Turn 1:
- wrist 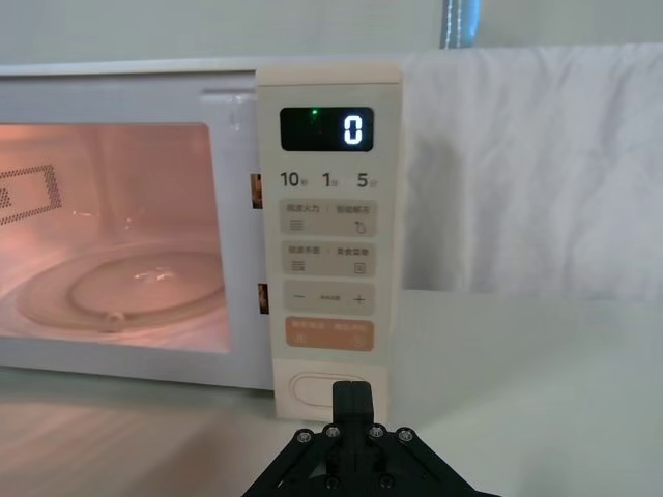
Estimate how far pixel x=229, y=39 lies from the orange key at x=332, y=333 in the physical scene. My estimate is 63.9 centimeters.
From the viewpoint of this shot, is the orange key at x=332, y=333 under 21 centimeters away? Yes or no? no
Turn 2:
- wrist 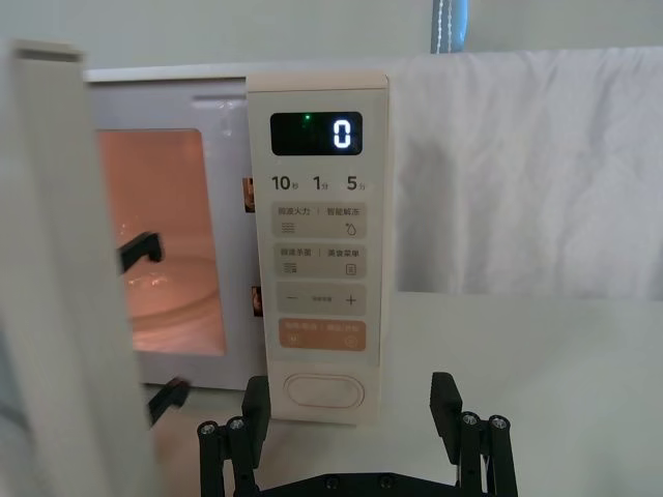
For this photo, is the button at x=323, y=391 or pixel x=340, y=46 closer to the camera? The nearer one is the button at x=323, y=391.
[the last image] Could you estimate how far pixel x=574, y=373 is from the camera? Pixel x=574, y=373 sits about 37.9 centimeters away.
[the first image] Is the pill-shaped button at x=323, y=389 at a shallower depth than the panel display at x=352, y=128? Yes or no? no
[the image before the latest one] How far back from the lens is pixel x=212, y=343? Approximately 33.7 centimeters.
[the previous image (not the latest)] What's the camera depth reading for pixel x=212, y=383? Maybe 33.4 centimeters.
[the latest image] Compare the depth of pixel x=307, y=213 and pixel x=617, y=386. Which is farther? It's pixel x=617, y=386.
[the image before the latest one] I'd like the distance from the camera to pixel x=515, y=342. Pixel x=515, y=342 sits about 42.7 centimeters away.
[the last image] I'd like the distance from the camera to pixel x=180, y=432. Its depth is about 31.2 centimeters.
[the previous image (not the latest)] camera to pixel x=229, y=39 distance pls The depth is 71.4 centimeters.
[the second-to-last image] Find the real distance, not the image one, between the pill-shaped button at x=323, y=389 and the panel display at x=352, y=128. Estimated: 18.0 centimeters.
